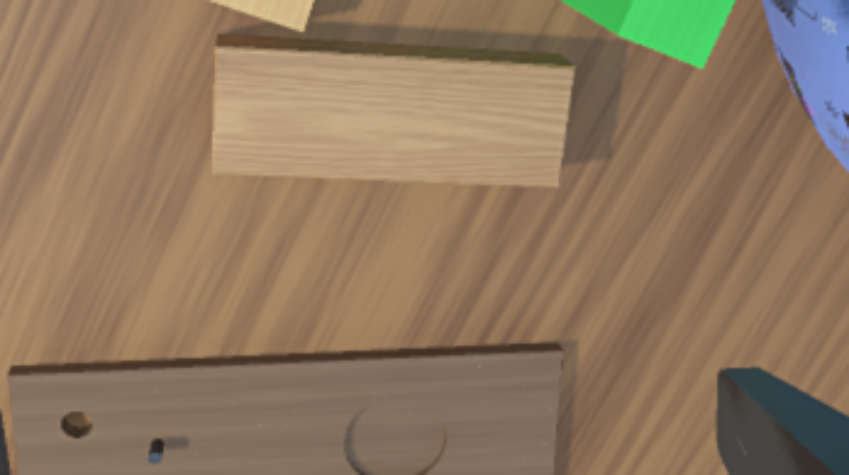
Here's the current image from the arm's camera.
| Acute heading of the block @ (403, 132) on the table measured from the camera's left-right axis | 5° |
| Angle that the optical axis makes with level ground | 67° |
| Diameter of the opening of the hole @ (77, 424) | 1.2 cm |
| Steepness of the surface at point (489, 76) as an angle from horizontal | 2° |
